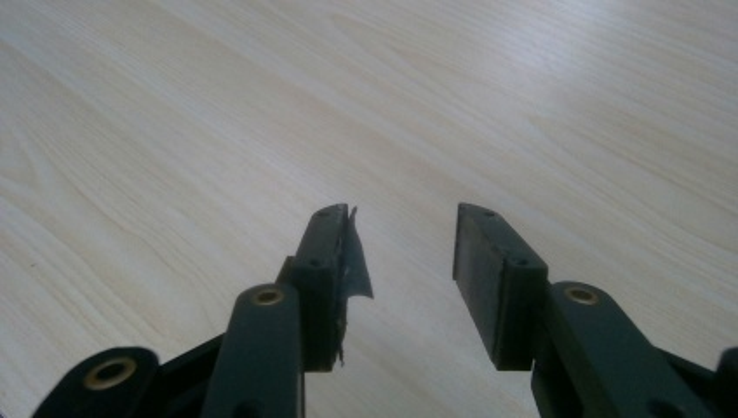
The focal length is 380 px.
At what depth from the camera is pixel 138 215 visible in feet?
0.606

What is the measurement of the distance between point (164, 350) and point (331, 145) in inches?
4.94

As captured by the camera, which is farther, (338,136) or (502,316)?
(338,136)

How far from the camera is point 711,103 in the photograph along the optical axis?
0.768ft

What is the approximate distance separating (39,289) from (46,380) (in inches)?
1.59

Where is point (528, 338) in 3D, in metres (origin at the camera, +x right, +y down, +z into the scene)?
(0.032, 0.026, 0.076)

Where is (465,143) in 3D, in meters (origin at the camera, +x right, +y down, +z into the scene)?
(0.054, -0.036, 0.210)

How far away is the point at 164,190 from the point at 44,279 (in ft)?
0.209

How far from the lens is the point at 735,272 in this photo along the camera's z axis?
185 mm

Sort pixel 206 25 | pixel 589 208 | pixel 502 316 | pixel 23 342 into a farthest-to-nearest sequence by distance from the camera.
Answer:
1. pixel 206 25
2. pixel 589 208
3. pixel 23 342
4. pixel 502 316

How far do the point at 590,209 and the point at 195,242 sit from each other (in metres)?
0.202

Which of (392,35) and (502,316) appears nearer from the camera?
(502,316)

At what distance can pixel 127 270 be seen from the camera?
17.4cm

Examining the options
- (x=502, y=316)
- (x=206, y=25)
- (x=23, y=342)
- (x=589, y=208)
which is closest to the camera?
(x=502, y=316)

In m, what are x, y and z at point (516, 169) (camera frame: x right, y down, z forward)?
(0.081, -0.021, 0.206)

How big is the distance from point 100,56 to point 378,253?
212 mm

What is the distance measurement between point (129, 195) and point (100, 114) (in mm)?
61

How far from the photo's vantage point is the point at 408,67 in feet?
0.773

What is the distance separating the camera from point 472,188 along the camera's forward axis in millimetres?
199

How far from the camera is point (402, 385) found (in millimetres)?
157

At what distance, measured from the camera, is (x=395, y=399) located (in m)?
0.154

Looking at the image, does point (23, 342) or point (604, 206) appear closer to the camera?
point (23, 342)

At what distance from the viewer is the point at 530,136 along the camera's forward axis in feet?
0.702
